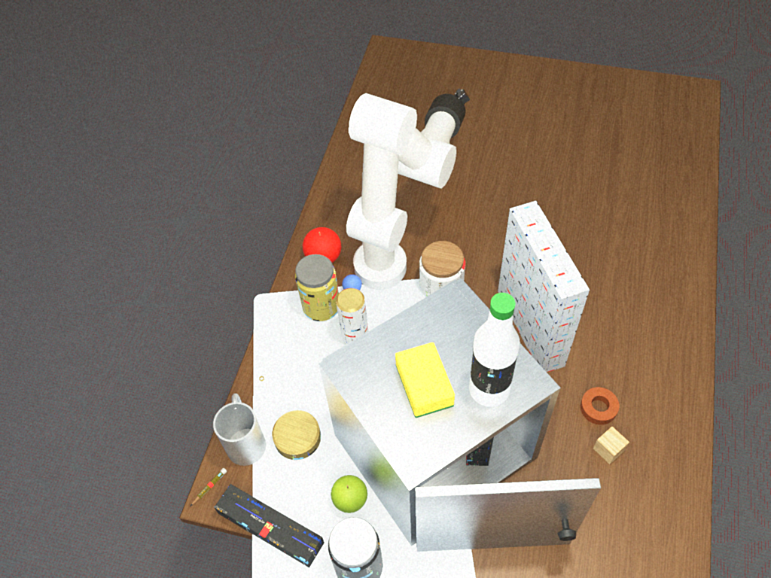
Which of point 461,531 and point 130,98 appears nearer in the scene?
point 461,531

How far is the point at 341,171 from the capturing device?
177.2 centimetres

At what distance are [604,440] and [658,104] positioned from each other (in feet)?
2.970

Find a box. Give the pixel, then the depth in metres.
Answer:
(541, 286), 1.319 metres

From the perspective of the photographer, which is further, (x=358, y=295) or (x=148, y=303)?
(x=148, y=303)

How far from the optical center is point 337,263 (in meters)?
1.628

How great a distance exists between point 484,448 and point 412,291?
1.330ft

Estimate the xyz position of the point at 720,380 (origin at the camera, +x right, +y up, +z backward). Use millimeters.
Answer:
(953, -260, -2214)

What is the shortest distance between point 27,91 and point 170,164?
0.742 metres

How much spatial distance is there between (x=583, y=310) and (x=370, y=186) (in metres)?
0.498

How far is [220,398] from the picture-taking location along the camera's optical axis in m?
2.242

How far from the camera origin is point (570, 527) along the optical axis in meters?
1.207

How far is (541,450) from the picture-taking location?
1.380 meters

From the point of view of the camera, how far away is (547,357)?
141.1 centimetres

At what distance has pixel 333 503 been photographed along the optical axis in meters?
1.304

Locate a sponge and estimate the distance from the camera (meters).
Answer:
[425,380], 1.120 meters

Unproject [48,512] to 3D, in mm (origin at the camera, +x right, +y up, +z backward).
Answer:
(-896, -596, -2072)

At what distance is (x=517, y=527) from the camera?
47.10 inches

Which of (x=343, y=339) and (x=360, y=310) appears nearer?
(x=360, y=310)
